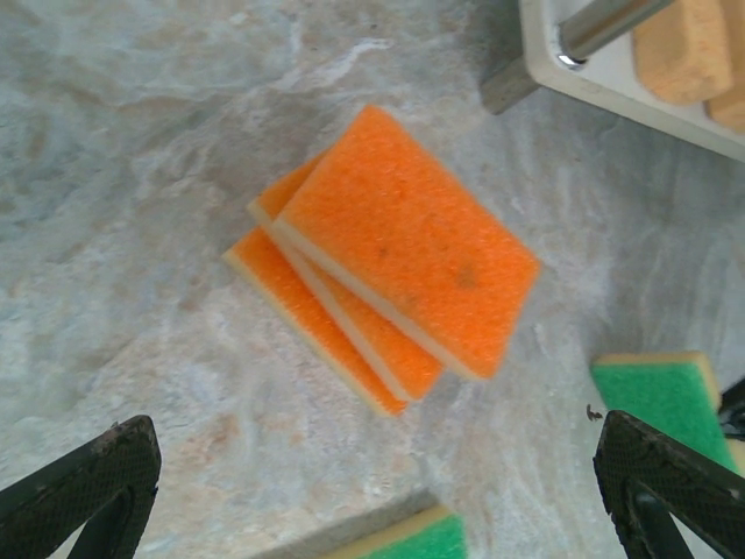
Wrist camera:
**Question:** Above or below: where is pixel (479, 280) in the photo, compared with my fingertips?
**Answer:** above

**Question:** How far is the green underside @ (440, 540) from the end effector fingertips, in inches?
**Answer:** approximately 6.6 inches

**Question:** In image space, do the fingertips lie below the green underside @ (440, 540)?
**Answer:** no

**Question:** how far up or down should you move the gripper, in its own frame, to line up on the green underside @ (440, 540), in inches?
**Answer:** down 5.8 inches

